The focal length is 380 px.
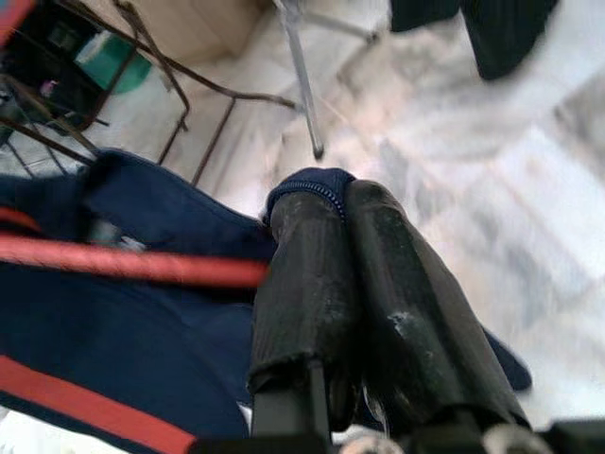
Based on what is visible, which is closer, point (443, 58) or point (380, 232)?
point (380, 232)

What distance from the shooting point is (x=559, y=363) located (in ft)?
1.940

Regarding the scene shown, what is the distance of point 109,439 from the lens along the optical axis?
20.3cm

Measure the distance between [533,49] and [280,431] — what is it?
965 millimetres

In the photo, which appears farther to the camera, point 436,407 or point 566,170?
point 566,170

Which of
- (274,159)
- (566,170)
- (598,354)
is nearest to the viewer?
(598,354)

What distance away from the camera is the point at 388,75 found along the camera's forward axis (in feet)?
3.409

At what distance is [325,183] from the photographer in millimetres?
86

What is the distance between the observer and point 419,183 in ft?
2.773

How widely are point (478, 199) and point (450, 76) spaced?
1.153 feet

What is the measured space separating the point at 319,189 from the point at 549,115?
0.854 m

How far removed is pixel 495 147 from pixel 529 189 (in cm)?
12.2

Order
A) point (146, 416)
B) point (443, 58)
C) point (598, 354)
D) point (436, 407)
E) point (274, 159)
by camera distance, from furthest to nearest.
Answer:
point (274, 159)
point (443, 58)
point (598, 354)
point (146, 416)
point (436, 407)

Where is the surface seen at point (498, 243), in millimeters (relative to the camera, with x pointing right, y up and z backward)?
(367, -37, -705)

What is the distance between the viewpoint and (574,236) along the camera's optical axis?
25.35 inches

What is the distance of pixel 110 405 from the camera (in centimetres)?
20.2

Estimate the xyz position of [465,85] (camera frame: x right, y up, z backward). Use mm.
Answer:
(383, 325, -886)

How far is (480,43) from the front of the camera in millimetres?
724

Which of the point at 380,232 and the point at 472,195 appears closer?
the point at 380,232

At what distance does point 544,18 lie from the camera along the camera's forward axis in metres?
0.758

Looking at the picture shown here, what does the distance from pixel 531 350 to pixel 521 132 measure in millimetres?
427

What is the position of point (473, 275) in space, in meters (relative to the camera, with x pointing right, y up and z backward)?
(0.319, -0.097, -0.706)

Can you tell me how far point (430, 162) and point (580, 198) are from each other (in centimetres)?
29.2
